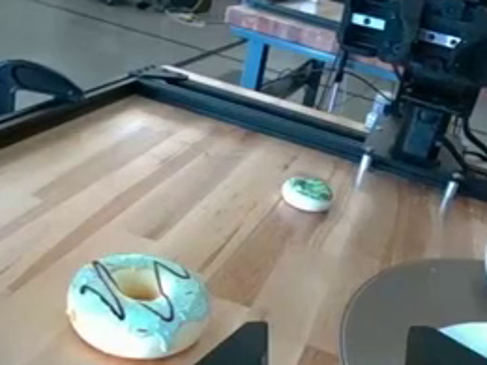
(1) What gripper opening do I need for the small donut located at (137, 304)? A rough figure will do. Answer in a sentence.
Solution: The physical width of the small donut located at (137, 304) comes out to 8 centimetres.
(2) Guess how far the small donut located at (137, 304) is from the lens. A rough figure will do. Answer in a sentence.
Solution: The depth of the small donut located at (137, 304) is 35 centimetres.
